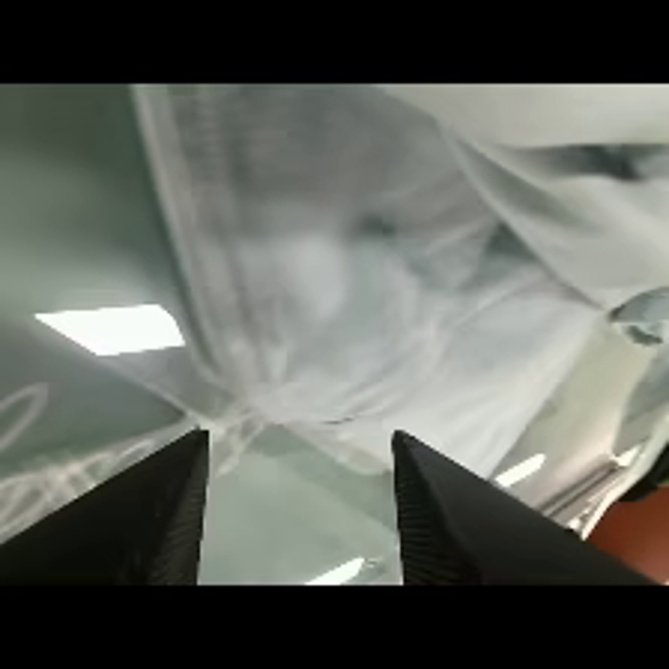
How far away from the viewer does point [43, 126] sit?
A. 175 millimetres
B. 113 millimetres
B
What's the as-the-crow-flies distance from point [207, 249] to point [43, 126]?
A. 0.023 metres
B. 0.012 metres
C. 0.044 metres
C
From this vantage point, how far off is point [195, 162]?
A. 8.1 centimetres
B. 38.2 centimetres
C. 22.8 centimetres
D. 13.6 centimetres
D
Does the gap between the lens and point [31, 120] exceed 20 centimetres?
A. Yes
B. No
B
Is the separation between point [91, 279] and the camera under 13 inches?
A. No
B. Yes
B
